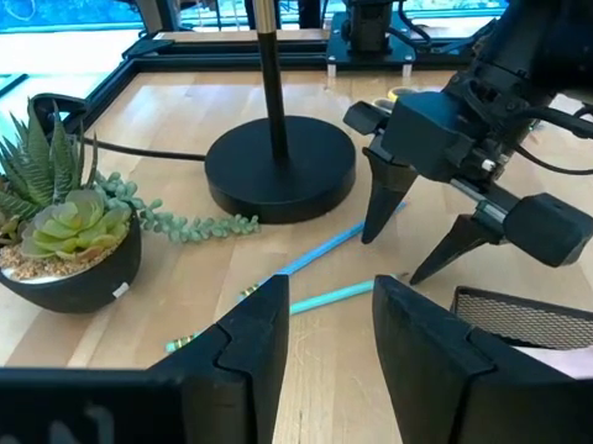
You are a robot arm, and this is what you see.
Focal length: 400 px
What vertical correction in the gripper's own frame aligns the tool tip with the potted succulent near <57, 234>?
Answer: Down by 4.2cm.
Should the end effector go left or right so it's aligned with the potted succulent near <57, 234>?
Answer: Left.
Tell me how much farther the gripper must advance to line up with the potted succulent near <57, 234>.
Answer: 15.2cm.
